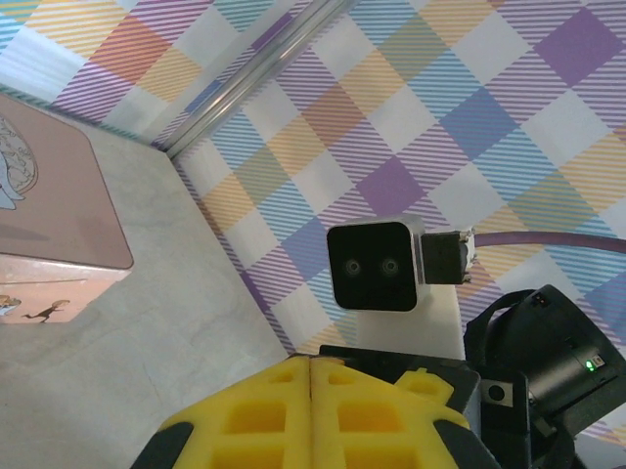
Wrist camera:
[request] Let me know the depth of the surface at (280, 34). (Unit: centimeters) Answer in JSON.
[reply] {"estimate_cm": 70.8}
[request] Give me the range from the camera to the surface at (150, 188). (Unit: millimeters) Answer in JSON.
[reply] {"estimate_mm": 614}
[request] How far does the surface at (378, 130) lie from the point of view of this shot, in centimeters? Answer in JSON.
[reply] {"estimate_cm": 68.0}
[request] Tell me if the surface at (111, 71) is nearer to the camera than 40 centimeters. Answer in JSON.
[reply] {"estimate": false}
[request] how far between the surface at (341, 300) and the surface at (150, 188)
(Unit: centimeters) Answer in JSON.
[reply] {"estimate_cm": 51.8}
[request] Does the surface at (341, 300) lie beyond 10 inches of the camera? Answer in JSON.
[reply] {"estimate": false}
